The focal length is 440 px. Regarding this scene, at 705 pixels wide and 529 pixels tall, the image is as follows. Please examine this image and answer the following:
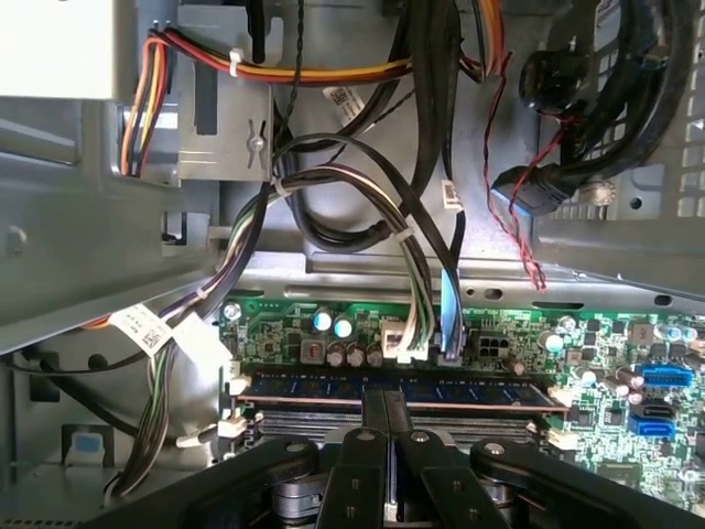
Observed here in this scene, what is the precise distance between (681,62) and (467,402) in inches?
5.47

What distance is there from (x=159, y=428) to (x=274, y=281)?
0.292ft

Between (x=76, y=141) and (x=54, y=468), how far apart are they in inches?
7.99

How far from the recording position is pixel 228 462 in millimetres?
99

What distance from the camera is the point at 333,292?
0.697ft

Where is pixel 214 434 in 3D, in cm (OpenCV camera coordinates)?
(-6.5, 7.8, 20.3)

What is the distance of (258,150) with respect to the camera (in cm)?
15.5

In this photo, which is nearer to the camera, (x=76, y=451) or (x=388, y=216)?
(x=388, y=216)

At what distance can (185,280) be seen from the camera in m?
0.156

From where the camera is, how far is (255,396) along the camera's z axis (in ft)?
0.607

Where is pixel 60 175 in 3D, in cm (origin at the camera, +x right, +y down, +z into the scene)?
(-6.4, -2.0, 9.3)

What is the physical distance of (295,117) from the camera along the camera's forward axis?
206 millimetres

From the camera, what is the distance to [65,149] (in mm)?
95

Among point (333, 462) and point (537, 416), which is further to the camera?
point (537, 416)

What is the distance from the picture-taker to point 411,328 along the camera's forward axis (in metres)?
0.168

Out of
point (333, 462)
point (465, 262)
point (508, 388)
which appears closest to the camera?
point (333, 462)

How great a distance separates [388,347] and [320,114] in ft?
0.367

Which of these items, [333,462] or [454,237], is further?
[454,237]

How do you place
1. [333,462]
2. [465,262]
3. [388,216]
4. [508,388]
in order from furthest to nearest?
[465,262] → [508,388] → [388,216] → [333,462]

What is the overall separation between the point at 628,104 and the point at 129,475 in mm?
247

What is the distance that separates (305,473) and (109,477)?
166mm

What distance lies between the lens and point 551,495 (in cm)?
9.2

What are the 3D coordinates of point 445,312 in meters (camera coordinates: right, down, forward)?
(0.040, 0.019, 0.188)
